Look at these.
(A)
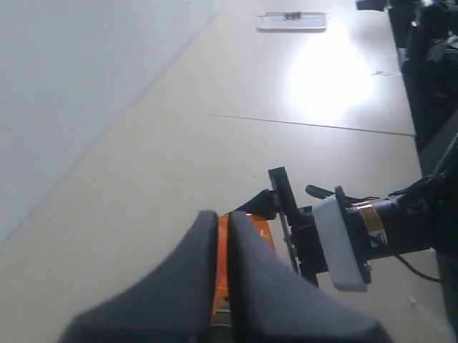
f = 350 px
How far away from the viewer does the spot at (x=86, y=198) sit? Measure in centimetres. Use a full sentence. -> The camera is separated from the spot at (x=86, y=198) by 70.3 cm.
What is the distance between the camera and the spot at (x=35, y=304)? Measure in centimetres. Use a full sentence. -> From where the picture was taken, the spot at (x=35, y=304) is about 54.4 cm away.
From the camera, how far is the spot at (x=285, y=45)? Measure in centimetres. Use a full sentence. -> The distance from the camera to the spot at (x=285, y=45) comes out to 116.8 cm.
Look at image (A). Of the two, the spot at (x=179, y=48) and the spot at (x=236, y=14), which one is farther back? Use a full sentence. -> When the spot at (x=179, y=48) and the spot at (x=236, y=14) are compared by camera distance, the farther is the spot at (x=236, y=14).
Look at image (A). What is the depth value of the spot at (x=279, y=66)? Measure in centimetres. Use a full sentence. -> The camera is separated from the spot at (x=279, y=66) by 105.8 cm.
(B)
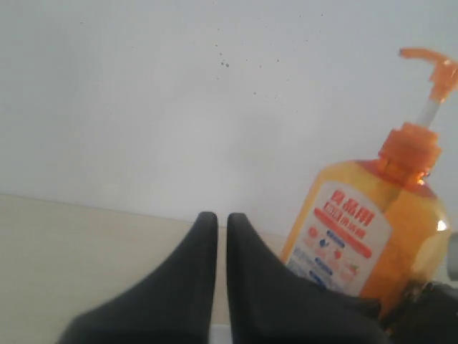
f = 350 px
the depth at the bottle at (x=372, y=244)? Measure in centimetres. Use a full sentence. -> By my estimate, the bottle at (x=372, y=244) is 25.6 cm from the camera.
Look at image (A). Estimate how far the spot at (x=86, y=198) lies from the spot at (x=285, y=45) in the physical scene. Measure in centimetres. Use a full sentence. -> Between the spot at (x=285, y=45) and the spot at (x=86, y=198), the distance is 80.1 cm.
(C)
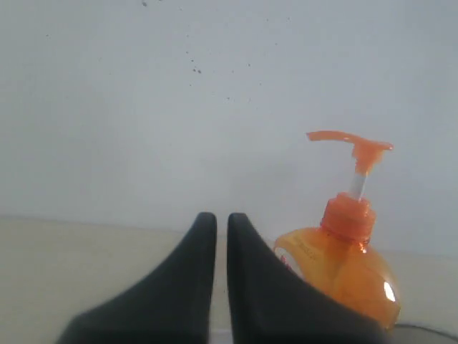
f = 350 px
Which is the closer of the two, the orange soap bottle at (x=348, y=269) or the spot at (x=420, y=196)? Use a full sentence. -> Of the two, the orange soap bottle at (x=348, y=269) and the spot at (x=420, y=196), the one nearest the camera is the orange soap bottle at (x=348, y=269).
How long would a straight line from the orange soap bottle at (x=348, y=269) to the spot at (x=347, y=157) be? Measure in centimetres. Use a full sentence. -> The actual distance between the orange soap bottle at (x=348, y=269) and the spot at (x=347, y=157) is close to 50.3 cm.
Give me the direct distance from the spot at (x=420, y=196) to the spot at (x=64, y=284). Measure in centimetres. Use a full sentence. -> A straight line from the spot at (x=420, y=196) to the spot at (x=64, y=284) would be 71.1 cm long.
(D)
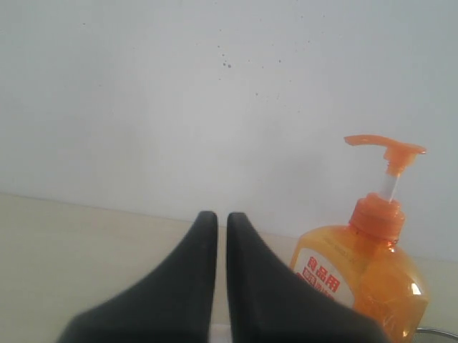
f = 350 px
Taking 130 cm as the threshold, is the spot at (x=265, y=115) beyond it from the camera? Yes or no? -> No
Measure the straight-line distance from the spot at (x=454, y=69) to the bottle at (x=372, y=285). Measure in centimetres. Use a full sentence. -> The straight-line distance between the spot at (x=454, y=69) and the bottle at (x=372, y=285) is 57.9 cm.
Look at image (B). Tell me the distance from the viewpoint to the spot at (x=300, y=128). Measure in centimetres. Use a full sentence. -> The camera is separated from the spot at (x=300, y=128) by 69.1 cm.
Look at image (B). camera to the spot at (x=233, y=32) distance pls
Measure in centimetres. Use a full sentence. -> Seen from the camera, the spot at (x=233, y=32) lies at a depth of 62.9 cm.
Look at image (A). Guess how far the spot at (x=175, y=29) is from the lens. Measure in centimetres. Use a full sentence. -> The spot at (x=175, y=29) is at a depth of 103.0 cm.
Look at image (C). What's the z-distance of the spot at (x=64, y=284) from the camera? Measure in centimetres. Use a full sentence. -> Along the camera's viewing axis, the spot at (x=64, y=284) is 51.2 cm out.
